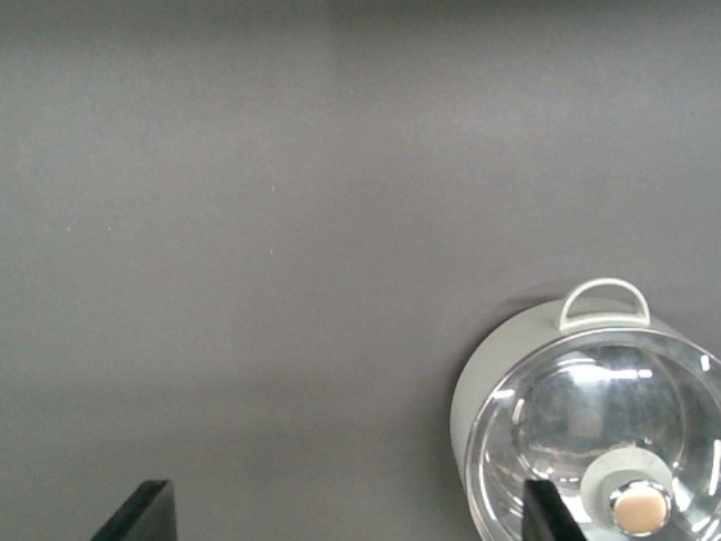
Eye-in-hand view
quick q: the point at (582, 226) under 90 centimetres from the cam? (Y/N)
Y
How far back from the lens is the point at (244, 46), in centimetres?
approx. 57.4 centimetres
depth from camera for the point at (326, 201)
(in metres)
approx. 0.585 metres
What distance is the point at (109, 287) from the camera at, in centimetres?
approx. 61.2 centimetres
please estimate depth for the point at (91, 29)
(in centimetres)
approx. 58.3 centimetres
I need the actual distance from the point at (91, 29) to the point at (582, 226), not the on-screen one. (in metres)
approx. 0.511 metres
